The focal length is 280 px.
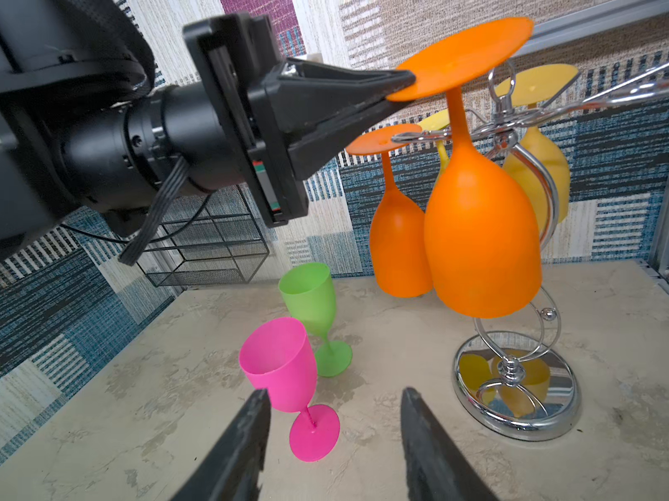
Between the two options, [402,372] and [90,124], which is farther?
[402,372]

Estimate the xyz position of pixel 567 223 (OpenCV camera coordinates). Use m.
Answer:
(0.449, -0.049, 0.543)

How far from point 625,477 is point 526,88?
387 millimetres

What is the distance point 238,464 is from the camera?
2.63 inches

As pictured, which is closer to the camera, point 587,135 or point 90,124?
point 90,124

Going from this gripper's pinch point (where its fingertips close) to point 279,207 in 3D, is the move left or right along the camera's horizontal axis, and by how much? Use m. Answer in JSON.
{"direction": "left", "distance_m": 0.034}

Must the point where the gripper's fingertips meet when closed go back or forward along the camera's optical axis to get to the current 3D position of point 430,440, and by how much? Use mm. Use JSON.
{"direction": "back", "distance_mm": 24}

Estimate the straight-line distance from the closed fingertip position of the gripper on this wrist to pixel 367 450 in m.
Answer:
0.341

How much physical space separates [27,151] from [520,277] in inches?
11.91

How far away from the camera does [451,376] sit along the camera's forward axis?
42.4 centimetres

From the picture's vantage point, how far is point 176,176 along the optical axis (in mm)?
151

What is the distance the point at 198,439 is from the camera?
454mm

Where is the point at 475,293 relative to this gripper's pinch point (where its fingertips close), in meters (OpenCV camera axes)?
(0.104, -0.020, 0.113)

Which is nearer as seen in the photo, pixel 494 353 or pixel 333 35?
pixel 494 353

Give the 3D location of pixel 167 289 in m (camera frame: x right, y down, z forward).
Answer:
(-0.549, 0.120, 0.931)

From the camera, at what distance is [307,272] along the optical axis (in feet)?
1.568

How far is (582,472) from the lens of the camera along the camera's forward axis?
0.297 m

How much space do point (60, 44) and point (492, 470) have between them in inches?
19.18

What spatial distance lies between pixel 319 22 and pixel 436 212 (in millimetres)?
460

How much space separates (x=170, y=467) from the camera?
42.6 cm

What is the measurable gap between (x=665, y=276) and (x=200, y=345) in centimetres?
91.5

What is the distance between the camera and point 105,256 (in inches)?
30.43

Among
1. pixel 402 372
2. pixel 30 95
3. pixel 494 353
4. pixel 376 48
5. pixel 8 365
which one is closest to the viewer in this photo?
pixel 30 95

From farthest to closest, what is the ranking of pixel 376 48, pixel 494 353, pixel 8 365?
pixel 8 365
pixel 376 48
pixel 494 353

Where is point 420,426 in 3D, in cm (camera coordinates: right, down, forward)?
(2.3, 4.5, 7.7)

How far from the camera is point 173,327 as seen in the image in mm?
752

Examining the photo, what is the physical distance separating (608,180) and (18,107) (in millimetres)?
734
